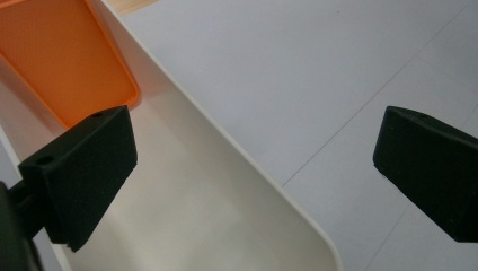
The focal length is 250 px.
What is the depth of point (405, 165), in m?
0.078
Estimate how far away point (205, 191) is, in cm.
21.6
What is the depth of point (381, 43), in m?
0.339
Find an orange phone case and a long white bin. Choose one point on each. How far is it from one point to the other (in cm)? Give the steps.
Orange phone case: at (59, 51), depth ≈ 19.9 cm
Long white bin: at (201, 216), depth ≈ 20.6 cm
Gap in the image plane ≈ 17.9 cm
Depth gap = 20.6 − 19.9 = 0.7 cm
Straight-line distance = √(gap in the image plane² + depth gap²) = √(17.9² + 0.7²) = 17.9 cm
